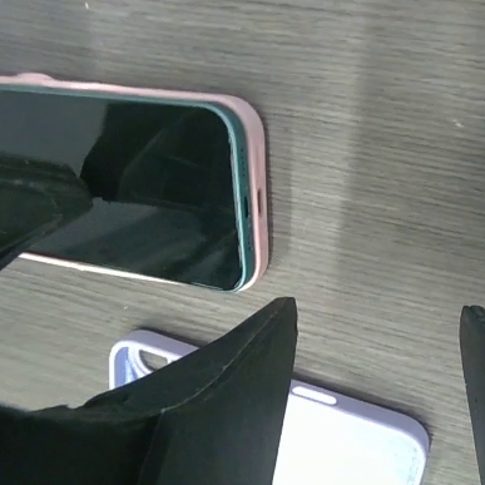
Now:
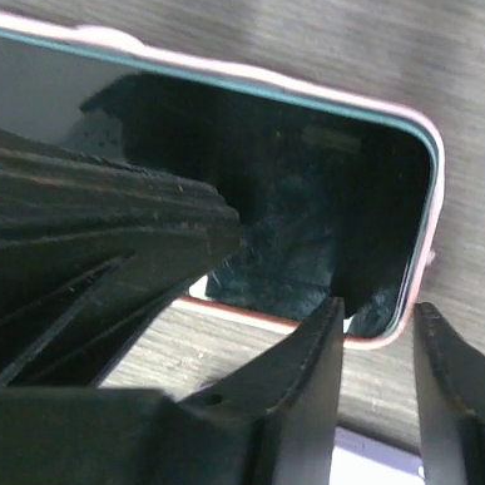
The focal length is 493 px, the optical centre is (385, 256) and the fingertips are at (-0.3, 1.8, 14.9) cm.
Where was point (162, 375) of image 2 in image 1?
[102, 328]
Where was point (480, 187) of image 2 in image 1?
[280, 138]
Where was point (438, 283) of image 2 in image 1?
[274, 224]
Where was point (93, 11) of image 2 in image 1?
[11, 56]
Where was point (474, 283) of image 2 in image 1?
[298, 219]
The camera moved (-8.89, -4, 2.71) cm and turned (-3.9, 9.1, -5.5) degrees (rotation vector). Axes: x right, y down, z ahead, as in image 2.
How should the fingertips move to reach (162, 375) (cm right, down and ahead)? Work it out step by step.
In image 1: (102, 328)
Lens distortion: small
With the camera's turn undone = (102, 328) rotated by (3.9, -9.1, 5.5) degrees = (-16, 266)
Shift in x = -16 − 162 = -178 px
Pixels from centre = -16 − 385 = -401 px
Depth = (focal length × move right − pixels from centre × move ahead) / shift = (493 × (-8.89) − (-401) × 2.71) / (-178) = (-4382.77 − (-1086.71)) / (-178) = -3296.06 / (-178) = 18.5 cm
Right of the camera = (x − centre x) × depth / focal length = (162 − 385) × 18.5 / 493 = -8.4 cm
Down from the camera = (y − centre y) × depth / focal length = (375 − 256) × 18.5 / 493 = 4.5 cm
Offset = (right, down, depth) − fingertips = (-8.4, 4.5, 18.5) − (-0.3, 1.8, 14.9) = (-8.1, 2.7, 3.6) cm
Between the fingers? no
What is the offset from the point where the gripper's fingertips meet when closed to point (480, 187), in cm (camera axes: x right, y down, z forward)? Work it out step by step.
In image 1: (280, 138)
Lens distortion: small
With the camera's turn undone = (280, 138) rotated by (3.9, -9.1, 5.5) degrees = (206, 81)
Shift in x = 206 − 480 = -274 px
Pixels from centre = 206 − 385 = -179 px
Depth = (focal length × move right − pixels from centre × move ahead) / shift = (493 × (-8.89) − (-179) × 2.71) / (-274) = (-4382.77 − (-485.09)) / (-274) = -3897.68 / (-274) = 14.2 cm
Right of the camera = (x − centre x) × depth / focal length = (480 − 385) × 14.2 / 493 = 2.7 cm
Down from the camera = (y − centre y) × depth / focal length = (187 − 256) × 14.2 / 493 = -2.0 cm
Offset = (right, down, depth) − fingertips = (2.7, -2.0, 14.2) − (-0.3, 1.8, 14.9) = (3.0, -3.8, -0.7) cm
Between the fingers? no
